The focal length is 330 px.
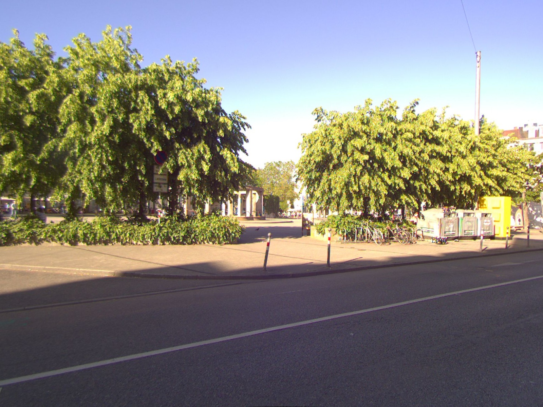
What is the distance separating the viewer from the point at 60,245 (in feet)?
40.2

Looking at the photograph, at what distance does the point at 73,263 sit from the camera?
8.82 m

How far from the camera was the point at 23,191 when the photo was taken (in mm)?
12363

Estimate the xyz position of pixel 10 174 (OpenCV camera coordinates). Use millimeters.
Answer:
(-9206, -994, 12119)

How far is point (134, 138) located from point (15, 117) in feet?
12.8

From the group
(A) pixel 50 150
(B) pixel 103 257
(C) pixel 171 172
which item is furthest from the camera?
(C) pixel 171 172

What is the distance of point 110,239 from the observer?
525 inches

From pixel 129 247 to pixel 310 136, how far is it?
32.9ft

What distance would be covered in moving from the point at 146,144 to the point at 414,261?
34.5 ft

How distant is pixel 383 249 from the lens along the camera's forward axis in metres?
12.8

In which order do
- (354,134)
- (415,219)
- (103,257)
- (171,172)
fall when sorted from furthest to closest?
(415,219)
(354,134)
(171,172)
(103,257)

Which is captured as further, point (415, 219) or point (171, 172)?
point (415, 219)

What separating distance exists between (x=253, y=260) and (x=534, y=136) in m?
79.7

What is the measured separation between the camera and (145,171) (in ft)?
44.0

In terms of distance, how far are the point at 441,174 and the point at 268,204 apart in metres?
56.3

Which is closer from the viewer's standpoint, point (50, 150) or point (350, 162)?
point (50, 150)

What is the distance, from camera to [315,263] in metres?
9.55

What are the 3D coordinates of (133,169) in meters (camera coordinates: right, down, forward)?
(-5.21, -1.24, 12.88)

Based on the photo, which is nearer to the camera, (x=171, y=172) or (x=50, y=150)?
(x=50, y=150)

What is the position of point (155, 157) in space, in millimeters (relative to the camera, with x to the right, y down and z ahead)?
(-4631, -1775, 13594)

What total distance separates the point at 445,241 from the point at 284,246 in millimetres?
8242

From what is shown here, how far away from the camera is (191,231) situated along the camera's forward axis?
13.9 m

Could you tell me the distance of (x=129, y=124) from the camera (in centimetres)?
1326
